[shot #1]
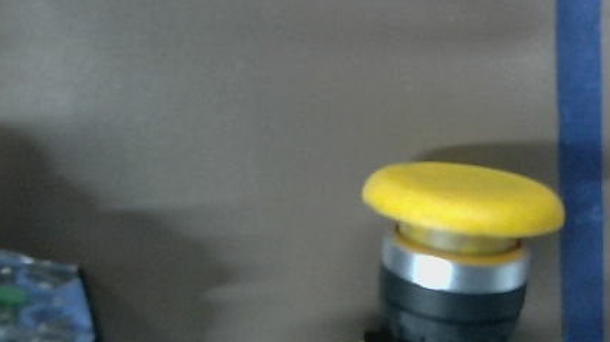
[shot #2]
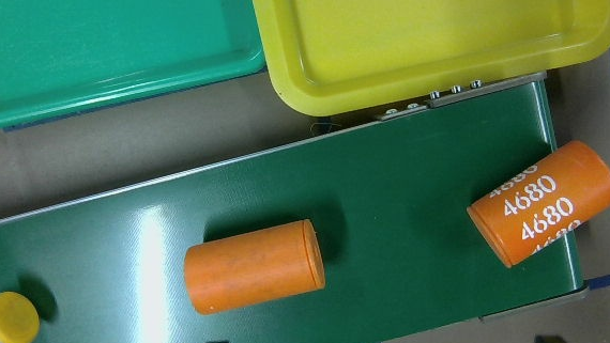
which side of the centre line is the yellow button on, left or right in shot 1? Right
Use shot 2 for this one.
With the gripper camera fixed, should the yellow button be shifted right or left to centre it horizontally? Right
